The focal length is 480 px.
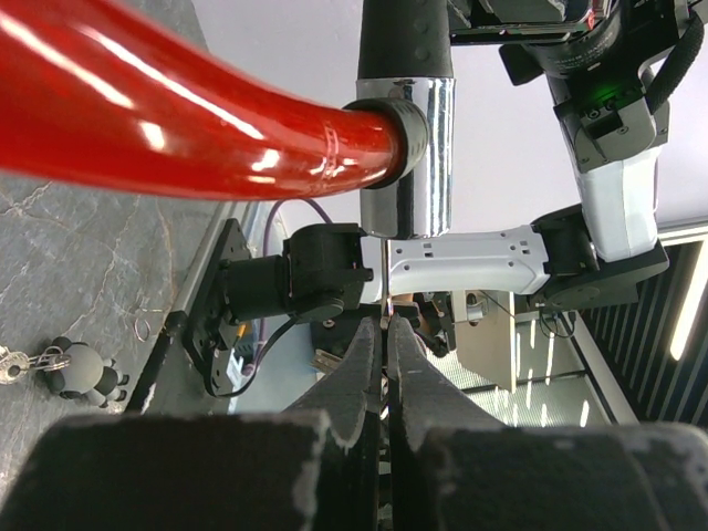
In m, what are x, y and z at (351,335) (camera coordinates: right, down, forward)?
(-0.003, 0.130, 0.887)

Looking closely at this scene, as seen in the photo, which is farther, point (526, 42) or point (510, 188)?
point (510, 188)

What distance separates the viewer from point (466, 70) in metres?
0.66

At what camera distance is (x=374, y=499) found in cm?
5.8

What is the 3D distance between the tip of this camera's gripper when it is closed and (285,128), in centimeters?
8.6

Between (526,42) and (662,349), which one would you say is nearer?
(526,42)

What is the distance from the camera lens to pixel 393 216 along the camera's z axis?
12.1 centimetres

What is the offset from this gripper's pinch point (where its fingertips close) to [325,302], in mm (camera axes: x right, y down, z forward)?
(-35, 16, 301)

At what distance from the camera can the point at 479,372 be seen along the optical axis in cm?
119.4

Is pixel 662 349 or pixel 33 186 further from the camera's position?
pixel 662 349

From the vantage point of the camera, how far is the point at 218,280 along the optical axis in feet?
1.57

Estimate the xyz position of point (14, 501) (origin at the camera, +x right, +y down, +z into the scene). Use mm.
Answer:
(-22, 15, 32)

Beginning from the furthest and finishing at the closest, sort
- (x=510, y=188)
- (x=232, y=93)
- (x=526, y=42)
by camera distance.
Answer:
(x=510, y=188), (x=526, y=42), (x=232, y=93)

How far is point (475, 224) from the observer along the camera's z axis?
2.687 feet

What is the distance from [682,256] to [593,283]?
321.1cm

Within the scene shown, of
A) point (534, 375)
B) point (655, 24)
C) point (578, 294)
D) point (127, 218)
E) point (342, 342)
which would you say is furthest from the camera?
point (534, 375)

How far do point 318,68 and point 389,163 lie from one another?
606 mm

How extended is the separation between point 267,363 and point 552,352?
4.37m

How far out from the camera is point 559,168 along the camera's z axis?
757 millimetres

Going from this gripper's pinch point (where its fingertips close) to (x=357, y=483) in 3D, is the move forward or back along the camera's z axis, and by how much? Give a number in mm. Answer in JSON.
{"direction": "back", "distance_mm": 102}

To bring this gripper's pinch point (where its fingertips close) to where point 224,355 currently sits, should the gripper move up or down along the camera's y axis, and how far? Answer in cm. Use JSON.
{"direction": "down", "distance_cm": 6.8}

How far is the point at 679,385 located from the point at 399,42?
12.666ft

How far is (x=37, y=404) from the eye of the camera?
9.96 inches

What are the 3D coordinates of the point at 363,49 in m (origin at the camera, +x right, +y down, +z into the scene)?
(0.002, -0.052, 0.116)

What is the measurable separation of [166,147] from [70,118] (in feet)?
0.04

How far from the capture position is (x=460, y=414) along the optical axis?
0.240 ft
